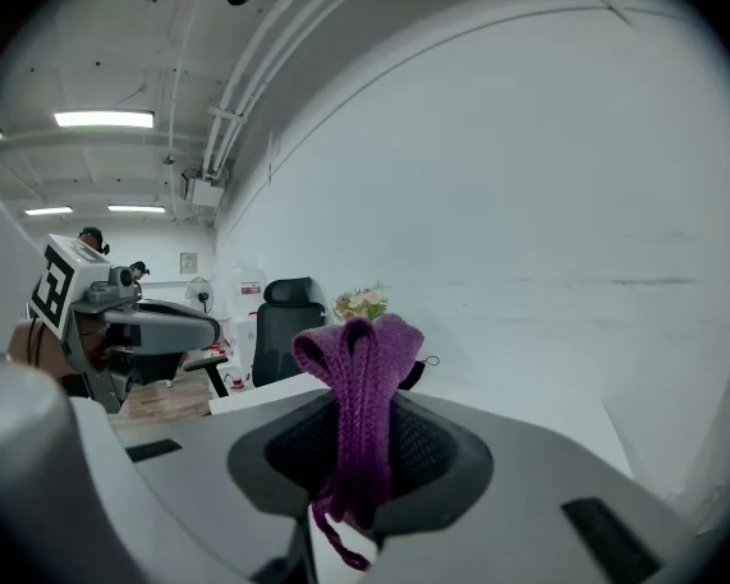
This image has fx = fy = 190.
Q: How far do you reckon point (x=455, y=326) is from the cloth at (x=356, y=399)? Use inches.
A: 21.3 inches
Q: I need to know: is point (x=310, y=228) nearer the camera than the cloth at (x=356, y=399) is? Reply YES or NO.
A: NO
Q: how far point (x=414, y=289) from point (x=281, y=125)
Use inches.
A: 77.3 inches
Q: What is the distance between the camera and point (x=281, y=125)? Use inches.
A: 54.9 inches
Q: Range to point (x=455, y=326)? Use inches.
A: 21.6 inches
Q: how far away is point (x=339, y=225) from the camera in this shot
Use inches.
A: 35.1 inches
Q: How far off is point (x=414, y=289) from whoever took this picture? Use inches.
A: 25.2 inches
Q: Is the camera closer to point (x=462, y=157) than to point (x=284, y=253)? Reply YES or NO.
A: YES
